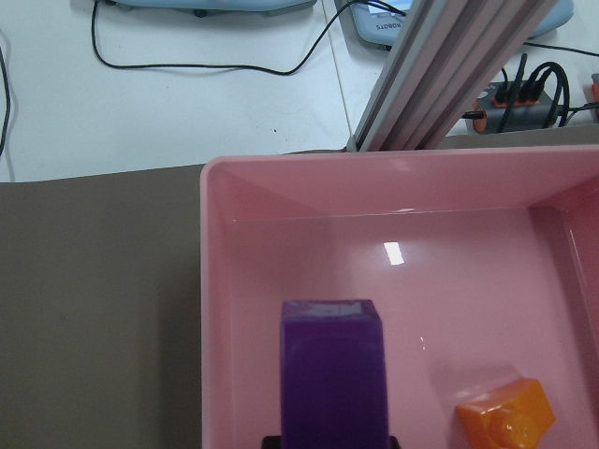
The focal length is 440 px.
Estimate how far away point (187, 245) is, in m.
0.36
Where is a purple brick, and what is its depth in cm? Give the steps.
Location: (333, 369)
Endpoints: (282, 375), (385, 374)
Size in the image = sqrt((385 - 282)**2 + (375 - 374)**2) = 103 px
Physical size ~ 3.1 cm
Depth = focal length * physical size / size in the image = 440 * 3.1 / 103 = 13.2 cm
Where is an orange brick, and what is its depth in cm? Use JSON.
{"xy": [506, 421], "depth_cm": 29.6}
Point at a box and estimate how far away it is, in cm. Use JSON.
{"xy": [214, 310], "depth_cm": 26.5}
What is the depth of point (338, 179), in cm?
30.7
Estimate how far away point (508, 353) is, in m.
0.35
